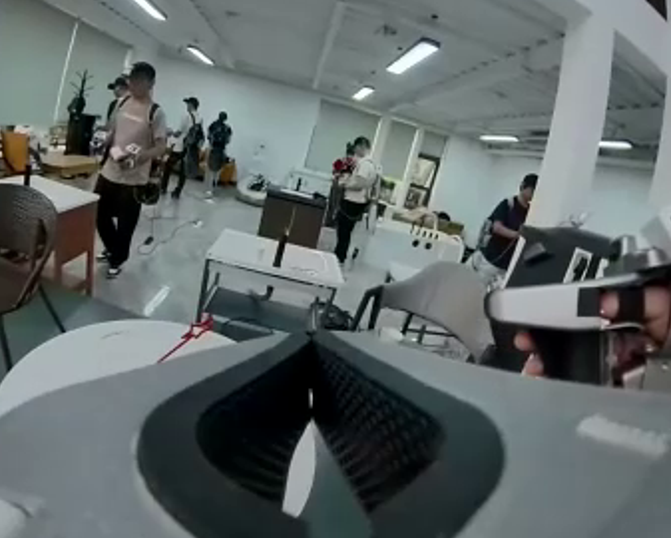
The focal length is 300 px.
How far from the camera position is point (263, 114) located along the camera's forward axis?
448.0 centimetres

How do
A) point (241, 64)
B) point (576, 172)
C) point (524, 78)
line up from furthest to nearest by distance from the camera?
point (241, 64) → point (524, 78) → point (576, 172)

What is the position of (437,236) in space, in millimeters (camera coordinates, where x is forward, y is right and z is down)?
(4366, 1504, -445)

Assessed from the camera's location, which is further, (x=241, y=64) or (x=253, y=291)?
(x=241, y=64)

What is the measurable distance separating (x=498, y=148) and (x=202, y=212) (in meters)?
5.13

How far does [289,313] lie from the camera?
1834 mm

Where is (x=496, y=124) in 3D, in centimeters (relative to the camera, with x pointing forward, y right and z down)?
(436.3, 279.7, -229.1)

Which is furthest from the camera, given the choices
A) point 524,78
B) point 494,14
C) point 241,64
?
point 241,64

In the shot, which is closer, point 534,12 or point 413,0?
point 534,12

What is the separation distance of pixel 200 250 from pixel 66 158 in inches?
106.11

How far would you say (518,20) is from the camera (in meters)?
1.81

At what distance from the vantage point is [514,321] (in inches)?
7.94

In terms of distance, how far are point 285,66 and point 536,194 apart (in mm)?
4145

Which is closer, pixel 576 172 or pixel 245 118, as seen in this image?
pixel 576 172

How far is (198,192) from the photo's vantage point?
4.74 meters

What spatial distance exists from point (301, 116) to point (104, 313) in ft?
14.03

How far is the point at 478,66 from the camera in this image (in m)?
3.02

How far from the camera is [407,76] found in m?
4.03

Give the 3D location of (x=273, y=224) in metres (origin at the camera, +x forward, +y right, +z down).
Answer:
(3.674, -0.770, -0.543)

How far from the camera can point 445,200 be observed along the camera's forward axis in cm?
498.0

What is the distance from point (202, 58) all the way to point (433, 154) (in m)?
4.33

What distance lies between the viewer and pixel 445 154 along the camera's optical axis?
4.69 m

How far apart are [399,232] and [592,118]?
2.96 metres
